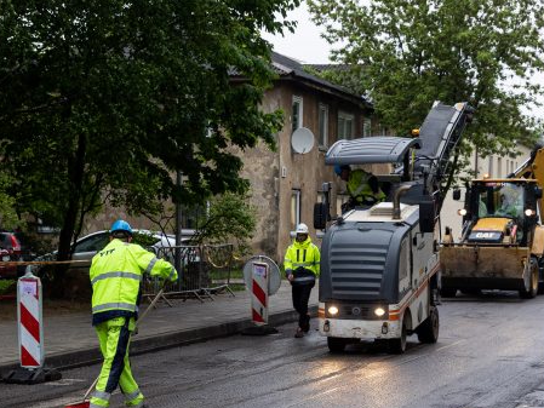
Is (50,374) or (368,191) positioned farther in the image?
(368,191)

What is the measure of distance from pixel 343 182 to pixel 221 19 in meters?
4.15

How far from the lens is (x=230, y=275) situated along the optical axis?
98.4 feet

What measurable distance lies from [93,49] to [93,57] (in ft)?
0.64

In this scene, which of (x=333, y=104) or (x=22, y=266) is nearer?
(x=22, y=266)

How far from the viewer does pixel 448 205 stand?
6445 cm

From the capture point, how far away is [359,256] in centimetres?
1709

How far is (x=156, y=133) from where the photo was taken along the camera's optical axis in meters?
23.6

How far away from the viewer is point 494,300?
28614mm

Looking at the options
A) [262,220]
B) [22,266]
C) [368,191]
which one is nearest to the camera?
[368,191]

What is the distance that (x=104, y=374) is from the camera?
35.8ft

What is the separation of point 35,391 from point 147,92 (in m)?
8.53

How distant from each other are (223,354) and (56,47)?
7.00 meters

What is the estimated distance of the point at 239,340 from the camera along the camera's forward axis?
19378mm

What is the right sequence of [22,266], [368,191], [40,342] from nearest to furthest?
[40,342], [368,191], [22,266]

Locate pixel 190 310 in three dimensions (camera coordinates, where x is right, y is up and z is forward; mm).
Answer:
(-1550, -2036, 23401)

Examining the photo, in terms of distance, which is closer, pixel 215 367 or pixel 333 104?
pixel 215 367

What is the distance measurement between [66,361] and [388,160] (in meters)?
6.68

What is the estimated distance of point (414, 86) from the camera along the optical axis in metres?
46.0

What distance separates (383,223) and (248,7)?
28.7 ft

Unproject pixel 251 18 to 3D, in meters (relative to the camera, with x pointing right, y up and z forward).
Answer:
(-0.42, 3.77, 25.20)

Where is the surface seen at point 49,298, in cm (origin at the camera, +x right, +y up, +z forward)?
(-440, -186, 2407)

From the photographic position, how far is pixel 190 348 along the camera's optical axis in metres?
18.3
